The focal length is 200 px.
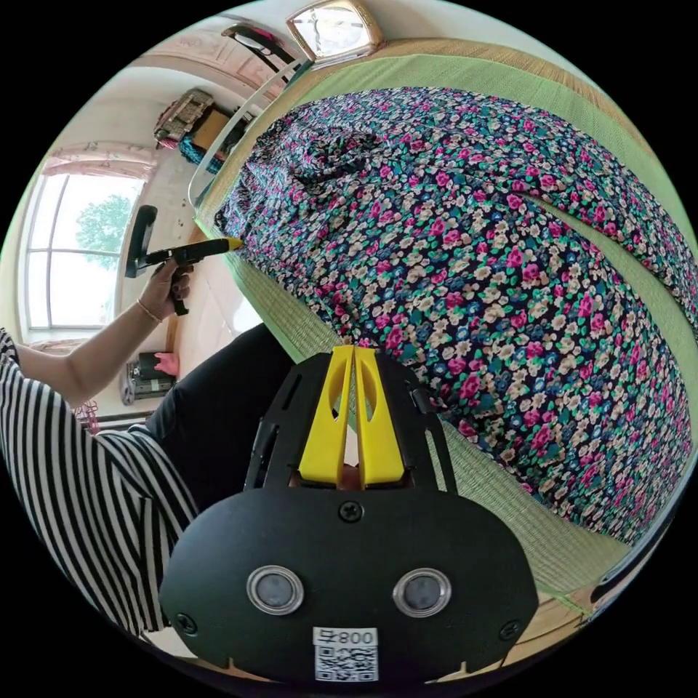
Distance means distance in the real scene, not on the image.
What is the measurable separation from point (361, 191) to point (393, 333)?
0.168 metres

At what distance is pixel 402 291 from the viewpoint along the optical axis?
167 millimetres

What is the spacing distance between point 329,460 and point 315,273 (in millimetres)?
204

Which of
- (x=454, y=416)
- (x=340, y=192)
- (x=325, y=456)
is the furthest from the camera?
(x=340, y=192)

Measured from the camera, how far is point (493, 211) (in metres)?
0.126

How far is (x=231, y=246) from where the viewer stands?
0.291 metres

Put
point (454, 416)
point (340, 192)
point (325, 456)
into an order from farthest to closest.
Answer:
point (340, 192)
point (454, 416)
point (325, 456)

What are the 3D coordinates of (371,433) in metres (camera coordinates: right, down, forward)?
(0.008, 0.029, 0.072)

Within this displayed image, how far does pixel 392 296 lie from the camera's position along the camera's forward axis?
6.75 inches

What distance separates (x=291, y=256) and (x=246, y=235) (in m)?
0.158

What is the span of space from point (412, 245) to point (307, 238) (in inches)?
5.21

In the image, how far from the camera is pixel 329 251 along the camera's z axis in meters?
0.208

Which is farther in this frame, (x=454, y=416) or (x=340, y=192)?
(x=340, y=192)

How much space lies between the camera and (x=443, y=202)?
0.144m

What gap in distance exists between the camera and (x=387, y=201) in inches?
6.78

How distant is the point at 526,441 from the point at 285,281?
0.298 metres

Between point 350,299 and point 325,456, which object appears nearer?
point 325,456

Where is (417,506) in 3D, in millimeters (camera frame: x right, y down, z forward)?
(18, 41, 45)

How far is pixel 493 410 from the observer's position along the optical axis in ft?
0.418

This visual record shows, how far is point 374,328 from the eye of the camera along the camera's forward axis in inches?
7.14

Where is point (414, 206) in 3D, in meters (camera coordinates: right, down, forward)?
(0.061, -0.142, 0.158)

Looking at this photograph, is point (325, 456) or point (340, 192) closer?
point (325, 456)
